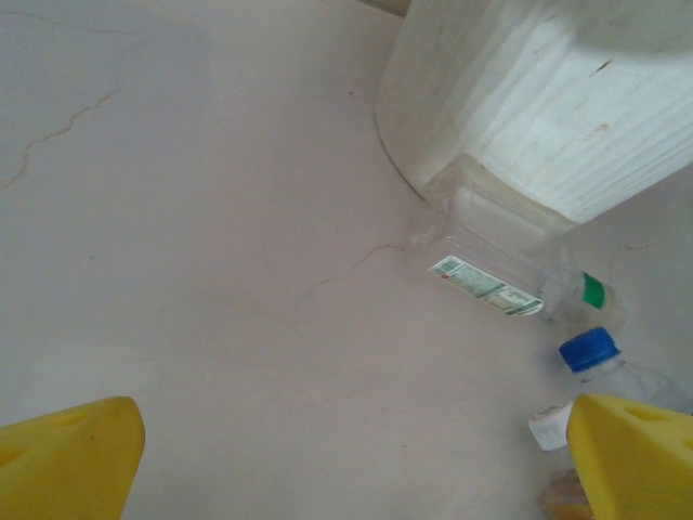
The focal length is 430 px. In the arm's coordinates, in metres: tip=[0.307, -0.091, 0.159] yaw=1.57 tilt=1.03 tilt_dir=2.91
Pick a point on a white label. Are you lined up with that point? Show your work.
White label: pixel (489, 289)
Spot straight below the gripper: (252, 471)
Error right in the image ≈ 0.134 m
Error up in the image ≈ 0.106 m
Image right, in the arm's axes = (cos(yaw), sin(yaw)) = (cos(1.57), sin(1.57)) = (0.001, 1.000)
Image up, in the arm's axes = (-sin(yaw), cos(yaw)) = (-1.000, 0.001)
Move = error right × image right + error up × image up = 0.134 × (0.001, 1.000) + 0.106 × (-1.000, 0.001) = (-0.106, 0.134) m
New position = tip + move = (0.307, -0.091) + (-0.106, 0.134) = (0.201, 0.043) m
Length of the move = √((-0.106)² + 0.134²) = 0.171 m
Lined up (within 0.02 m)? 0.171 ≥ 0.02, so no
